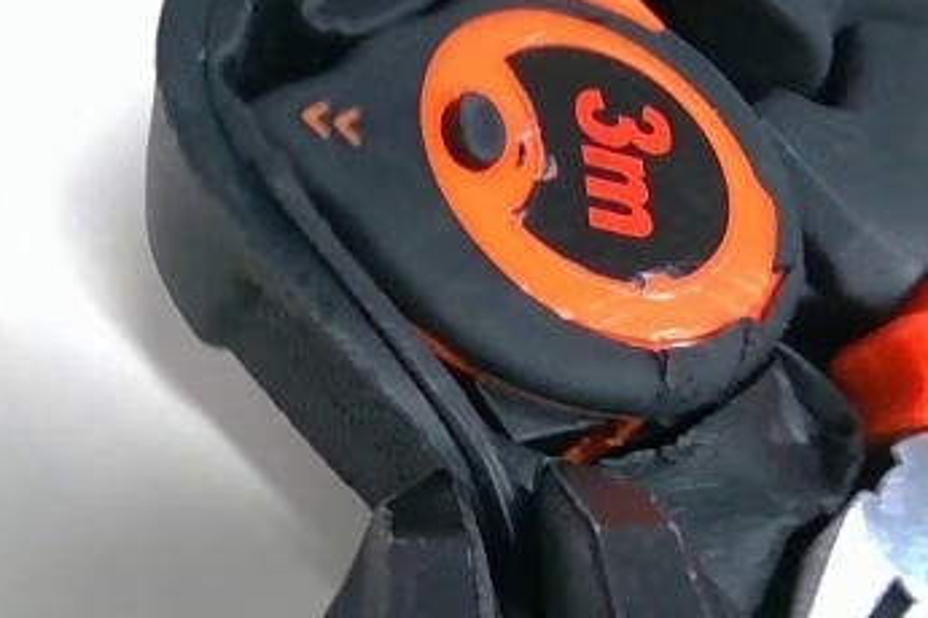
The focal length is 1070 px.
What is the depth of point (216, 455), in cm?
13.0
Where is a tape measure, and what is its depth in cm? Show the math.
Pixel: (539, 170)
Edge pixels: (435, 15), (708, 401)
Apparent size = sqrt((708 - 435)^2 + (401 - 15)^2) = 473 px
Physical size: about 5.3 cm
Distance = focal length * physical size / apparent size = 1070 * 5.3 / 473 = 12.0 cm
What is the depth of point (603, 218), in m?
0.11
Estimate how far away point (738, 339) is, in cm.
11.7
